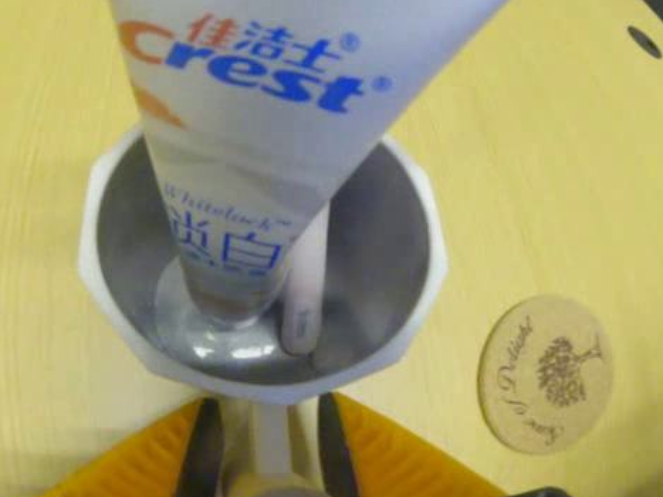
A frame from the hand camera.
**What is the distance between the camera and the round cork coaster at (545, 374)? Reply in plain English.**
Measured from the camera, the round cork coaster at (545, 374) is 22.9cm away.

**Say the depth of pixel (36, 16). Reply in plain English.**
Looking through the camera, pixel (36, 16) is about 22.7cm away.

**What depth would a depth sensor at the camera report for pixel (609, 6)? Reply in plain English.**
The distance between the lens and pixel (609, 6) is 44.4cm.

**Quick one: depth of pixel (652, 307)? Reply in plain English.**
The distance from the camera to pixel (652, 307) is 27.3cm.

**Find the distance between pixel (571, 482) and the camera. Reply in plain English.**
The distance from the camera to pixel (571, 482) is 21.2cm.

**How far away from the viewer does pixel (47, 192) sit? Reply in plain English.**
The z-distance from the camera to pixel (47, 192) is 19.4cm.

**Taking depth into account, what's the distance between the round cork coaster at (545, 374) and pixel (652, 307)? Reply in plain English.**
distance from the round cork coaster at (545, 374) to pixel (652, 307) is roughly 12.7cm

